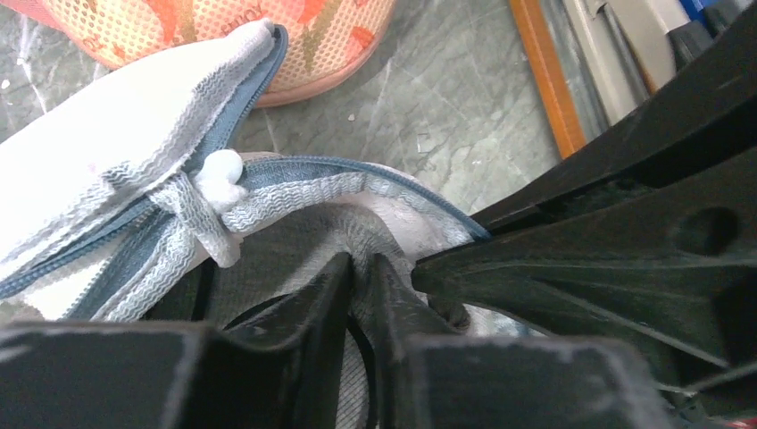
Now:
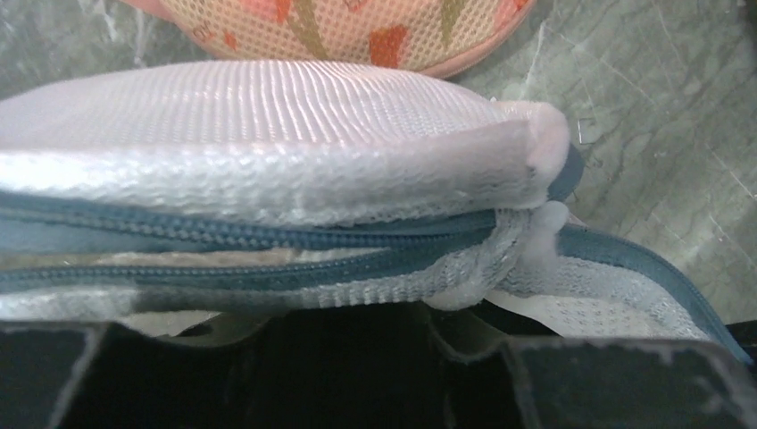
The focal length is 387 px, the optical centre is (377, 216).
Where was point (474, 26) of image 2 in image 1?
[330, 58]
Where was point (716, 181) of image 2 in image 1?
[515, 183]
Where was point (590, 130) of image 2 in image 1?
[426, 143]
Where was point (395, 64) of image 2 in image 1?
hidden
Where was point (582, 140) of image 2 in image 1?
[420, 150]
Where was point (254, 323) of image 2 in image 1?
on the gripper
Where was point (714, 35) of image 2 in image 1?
[509, 79]
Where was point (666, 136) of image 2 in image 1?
[480, 149]
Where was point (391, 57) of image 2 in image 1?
hidden
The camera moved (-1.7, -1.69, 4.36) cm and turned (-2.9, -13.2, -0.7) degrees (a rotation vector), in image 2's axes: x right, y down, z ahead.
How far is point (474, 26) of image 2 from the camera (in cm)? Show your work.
In image 1: (330, 58)
Lens distortion: small
With the camera's turn undone = (330, 58) rotated by (2.9, 13.2, 0.7) degrees = (422, 35)
Disparity in x = 422 − 474 = -52 px
Pixels from centre = 422 − 377 = 45 px
Depth = (focal length × move right − pixels from centre × move ahead) ÷ disparity = (387 × (-1.7) − 45 × 4.36) ÷ (-52) = (-657.9 − 196.2) ÷ (-52) = -854.1 ÷ (-52) = 16.4 cm
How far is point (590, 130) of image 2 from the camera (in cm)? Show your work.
In image 1: (426, 143)
Lens distortion: small
With the camera's turn undone = (426, 143) rotated by (2.9, 13.2, 0.7) degrees = (523, 119)
Disparity in x = 523 − 590 = -67 px
Pixels from centre = 523 − 377 = 146 px
Depth = (focal length × move right − pixels from centre × move ahead) ÷ disparity = (387 × (-1.7) − 146 × 4.36) ÷ (-67) = (-657.9 − 636.56) ÷ (-67) = -1294.46 ÷ (-67) = 19.3 cm
